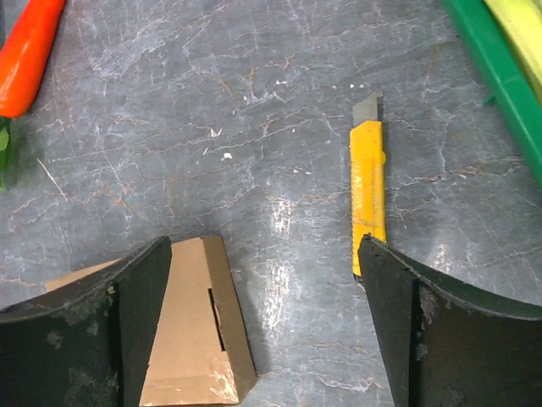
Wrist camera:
- fingertip distance (the express box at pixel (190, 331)): 16.0 centimeters
- fingertip distance (the yellow knife): 11.7 centimeters
- fingertip distance (the carrot): 37.2 centimeters
